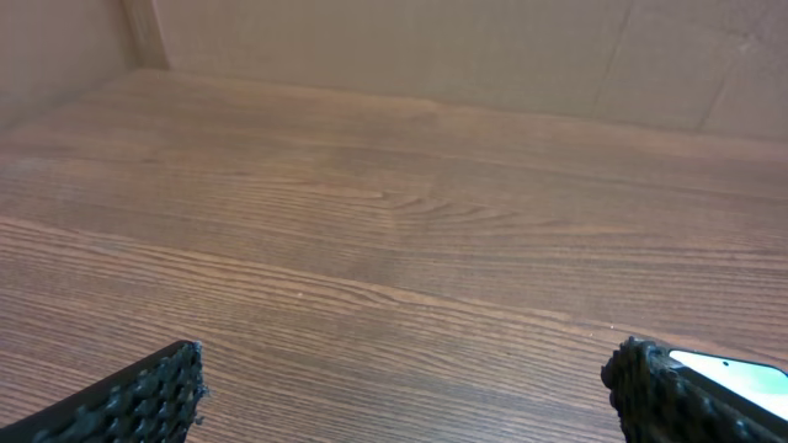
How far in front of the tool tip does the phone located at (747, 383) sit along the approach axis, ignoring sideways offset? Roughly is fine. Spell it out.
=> eleven centimetres
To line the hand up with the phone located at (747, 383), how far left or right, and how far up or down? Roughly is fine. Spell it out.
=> right by twenty-two centimetres / down by thirteen centimetres
